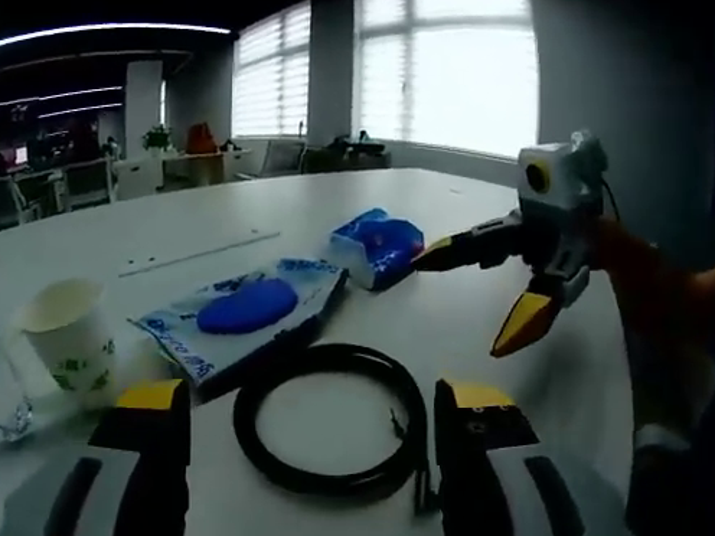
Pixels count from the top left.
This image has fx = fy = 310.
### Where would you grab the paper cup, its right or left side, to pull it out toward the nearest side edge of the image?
left

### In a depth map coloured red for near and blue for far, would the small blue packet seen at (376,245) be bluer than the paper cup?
yes

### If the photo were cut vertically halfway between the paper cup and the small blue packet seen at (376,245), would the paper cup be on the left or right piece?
left

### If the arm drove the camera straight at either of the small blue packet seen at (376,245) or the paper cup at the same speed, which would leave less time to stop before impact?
the paper cup

